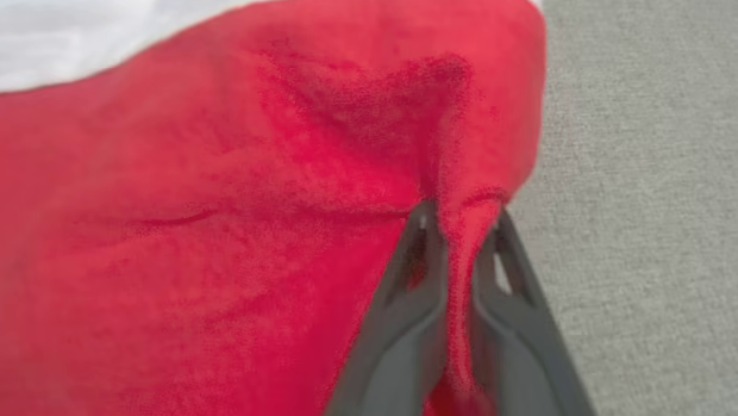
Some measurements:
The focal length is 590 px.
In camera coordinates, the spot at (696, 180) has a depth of 195mm.
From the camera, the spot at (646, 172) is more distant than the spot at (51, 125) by 35mm.
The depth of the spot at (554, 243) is 177mm.
